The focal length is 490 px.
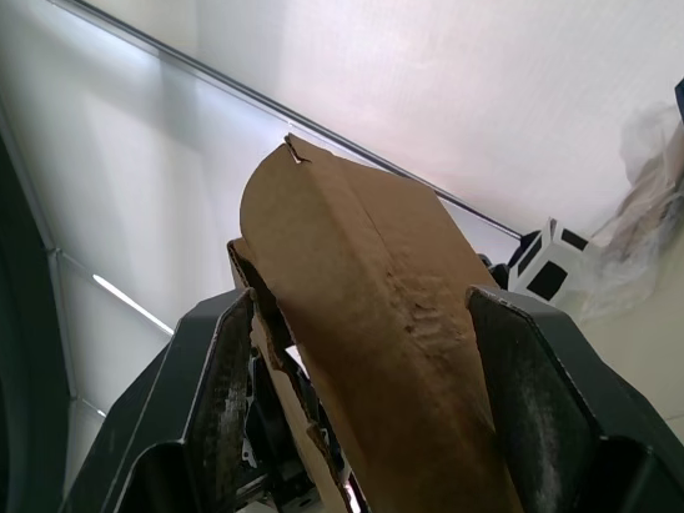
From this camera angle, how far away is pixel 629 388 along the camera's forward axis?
0.220ft

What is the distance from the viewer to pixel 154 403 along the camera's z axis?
63mm

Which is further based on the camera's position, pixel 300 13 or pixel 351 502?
pixel 300 13

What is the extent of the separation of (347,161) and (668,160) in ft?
1.596

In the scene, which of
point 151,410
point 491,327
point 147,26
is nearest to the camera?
point 151,410

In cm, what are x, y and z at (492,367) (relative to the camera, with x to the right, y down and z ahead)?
(2.7, 2.0, 8.8)

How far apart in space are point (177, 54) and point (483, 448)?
3.441 ft

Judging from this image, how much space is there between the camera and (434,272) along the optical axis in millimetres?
114

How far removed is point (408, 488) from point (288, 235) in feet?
0.188

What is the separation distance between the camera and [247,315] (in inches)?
3.65

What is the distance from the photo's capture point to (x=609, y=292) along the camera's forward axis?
1.677 feet

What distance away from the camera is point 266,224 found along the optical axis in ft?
0.378

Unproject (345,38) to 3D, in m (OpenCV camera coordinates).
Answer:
(0.005, -0.364, 0.817)

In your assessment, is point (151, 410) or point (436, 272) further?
point (436, 272)

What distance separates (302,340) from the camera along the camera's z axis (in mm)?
102

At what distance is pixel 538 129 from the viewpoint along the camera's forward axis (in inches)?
29.54

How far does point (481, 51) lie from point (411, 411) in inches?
29.41

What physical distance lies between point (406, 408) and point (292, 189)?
5.4 cm

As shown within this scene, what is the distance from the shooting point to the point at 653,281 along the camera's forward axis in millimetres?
460

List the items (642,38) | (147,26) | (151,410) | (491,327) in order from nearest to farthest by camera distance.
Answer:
(151,410) → (491,327) → (642,38) → (147,26)

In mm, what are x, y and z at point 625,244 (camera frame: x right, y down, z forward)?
(292, -13, 501)
